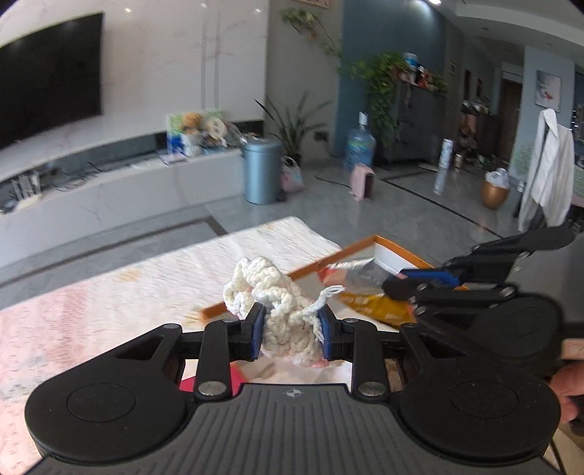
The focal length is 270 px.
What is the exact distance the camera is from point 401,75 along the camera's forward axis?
2142 millimetres

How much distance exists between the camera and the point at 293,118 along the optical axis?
206.0 centimetres

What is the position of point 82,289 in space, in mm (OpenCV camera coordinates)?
(-411, 88, 409)

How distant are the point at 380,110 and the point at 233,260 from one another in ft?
8.043

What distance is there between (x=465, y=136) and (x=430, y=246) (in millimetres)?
3583

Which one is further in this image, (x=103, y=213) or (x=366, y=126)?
(x=366, y=126)

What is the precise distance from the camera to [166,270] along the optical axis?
48.4cm

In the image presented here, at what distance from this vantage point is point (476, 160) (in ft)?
12.305

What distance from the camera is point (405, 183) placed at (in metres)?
2.316

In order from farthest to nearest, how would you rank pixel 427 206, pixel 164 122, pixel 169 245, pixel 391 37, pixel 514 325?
1. pixel 391 37
2. pixel 427 206
3. pixel 164 122
4. pixel 169 245
5. pixel 514 325

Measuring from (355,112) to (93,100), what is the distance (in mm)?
2219

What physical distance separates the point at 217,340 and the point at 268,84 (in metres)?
2.147

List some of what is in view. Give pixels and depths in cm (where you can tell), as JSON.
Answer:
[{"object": "water jug", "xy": [360, 146]}, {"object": "grey bin", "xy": [263, 172], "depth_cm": 164.5}, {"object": "orange-rimmed box", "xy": [387, 249], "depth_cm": 41.2}, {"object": "pale patterned cloth", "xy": [110, 292], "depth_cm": 41.5}]

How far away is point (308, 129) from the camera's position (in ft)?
7.241

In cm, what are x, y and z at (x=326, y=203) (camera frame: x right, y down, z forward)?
(22.4, -27.4, 182.4)

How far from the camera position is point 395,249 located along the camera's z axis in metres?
0.404

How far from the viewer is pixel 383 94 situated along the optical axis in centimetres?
221.6

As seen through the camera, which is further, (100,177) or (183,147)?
(183,147)
